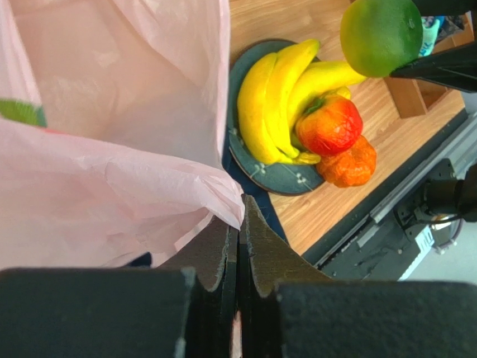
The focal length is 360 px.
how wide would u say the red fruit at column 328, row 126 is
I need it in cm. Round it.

7 cm

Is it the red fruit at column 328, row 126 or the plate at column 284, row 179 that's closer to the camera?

the red fruit

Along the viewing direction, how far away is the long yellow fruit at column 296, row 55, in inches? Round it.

17 in

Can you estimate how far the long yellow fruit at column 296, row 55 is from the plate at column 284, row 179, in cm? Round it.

16 cm

